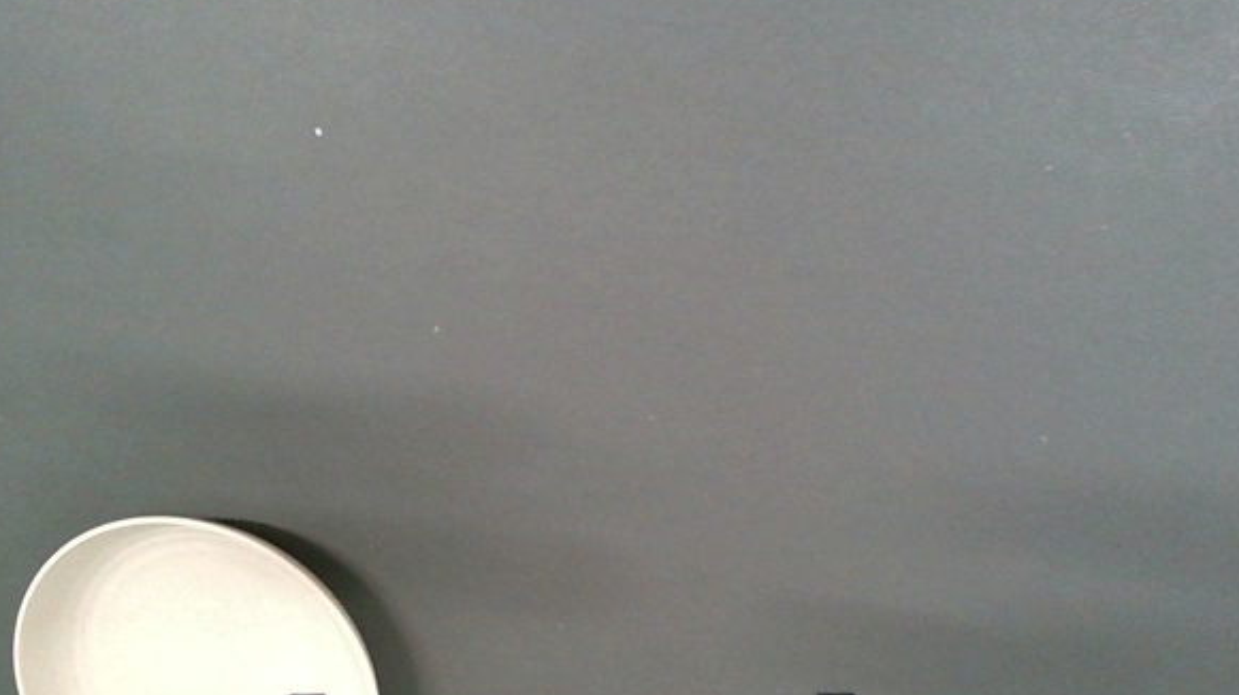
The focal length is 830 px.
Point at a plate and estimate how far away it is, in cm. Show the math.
Location: (167, 632)
Edge pixels: (13, 653), (376, 689)
Size in the image = √((376 − 13)² + (689 − 653)²) = 365 px
Actual size ≈ 19.3 cm
Distance from the camera = focal length × actual size ÷ size in the image = 830 × 19.3 ÷ 365 = 43.9 cm
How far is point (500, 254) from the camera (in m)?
0.373
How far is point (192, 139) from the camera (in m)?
0.373
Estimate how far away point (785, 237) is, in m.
0.358
